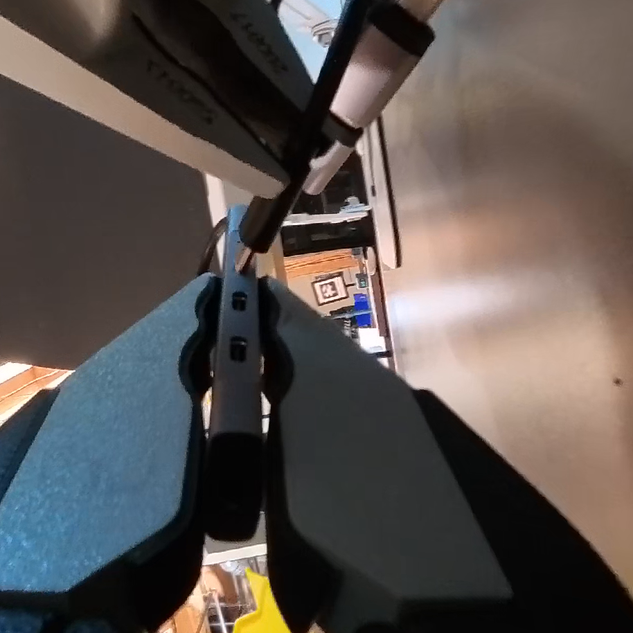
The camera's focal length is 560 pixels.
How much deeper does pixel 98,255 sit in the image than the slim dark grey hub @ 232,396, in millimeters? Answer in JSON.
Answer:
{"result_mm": 303}
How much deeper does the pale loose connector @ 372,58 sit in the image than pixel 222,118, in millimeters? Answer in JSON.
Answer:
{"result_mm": 25}
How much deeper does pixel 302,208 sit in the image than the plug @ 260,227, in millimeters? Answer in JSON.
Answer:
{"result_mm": 833}
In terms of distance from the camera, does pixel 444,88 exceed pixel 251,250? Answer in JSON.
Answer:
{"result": true}
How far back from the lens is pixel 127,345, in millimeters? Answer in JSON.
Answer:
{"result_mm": 101}
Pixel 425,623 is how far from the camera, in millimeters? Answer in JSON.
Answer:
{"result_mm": 63}
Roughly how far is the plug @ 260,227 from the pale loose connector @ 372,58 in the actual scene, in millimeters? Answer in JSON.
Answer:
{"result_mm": 46}
